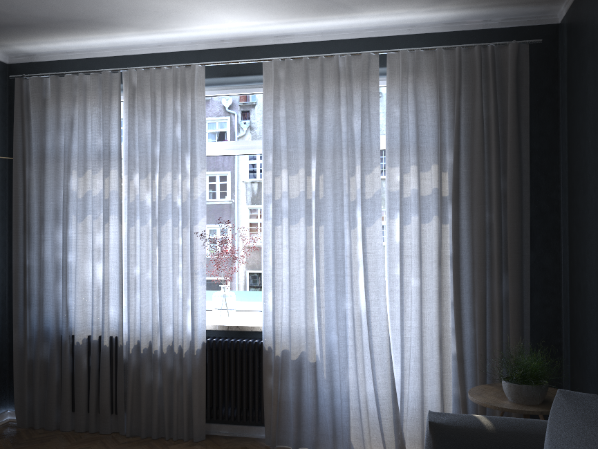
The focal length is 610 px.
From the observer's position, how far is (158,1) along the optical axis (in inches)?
153

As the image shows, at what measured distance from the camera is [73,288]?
4778 millimetres

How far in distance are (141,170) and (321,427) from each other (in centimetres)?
229

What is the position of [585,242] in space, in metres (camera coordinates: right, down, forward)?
(1.66, 0.10, 3.56)

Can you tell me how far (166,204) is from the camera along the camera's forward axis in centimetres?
458

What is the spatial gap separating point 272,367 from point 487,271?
1.64 metres

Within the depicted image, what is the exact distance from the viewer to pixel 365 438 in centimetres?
416

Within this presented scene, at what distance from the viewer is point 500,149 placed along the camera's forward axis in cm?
407

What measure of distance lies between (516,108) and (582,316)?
4.57ft

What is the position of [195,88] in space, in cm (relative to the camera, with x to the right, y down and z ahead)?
(-76, -100, 452)

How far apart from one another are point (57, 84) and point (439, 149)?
298 centimetres

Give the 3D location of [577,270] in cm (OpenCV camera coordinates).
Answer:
(170, 28, 374)

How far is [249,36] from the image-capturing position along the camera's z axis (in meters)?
4.59

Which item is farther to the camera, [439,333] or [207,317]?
[207,317]

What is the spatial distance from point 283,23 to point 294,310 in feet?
6.63

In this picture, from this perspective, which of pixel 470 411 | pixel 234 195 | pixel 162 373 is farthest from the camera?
pixel 234 195

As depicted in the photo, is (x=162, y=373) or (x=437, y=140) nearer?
(x=437, y=140)

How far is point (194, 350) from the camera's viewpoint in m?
4.48

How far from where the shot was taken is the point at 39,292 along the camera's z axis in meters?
4.79

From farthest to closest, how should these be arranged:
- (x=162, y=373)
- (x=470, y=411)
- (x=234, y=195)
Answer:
(x=234, y=195) → (x=162, y=373) → (x=470, y=411)

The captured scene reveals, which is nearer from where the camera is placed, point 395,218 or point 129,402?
point 395,218

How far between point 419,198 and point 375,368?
3.90 feet

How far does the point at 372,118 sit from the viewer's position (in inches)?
168
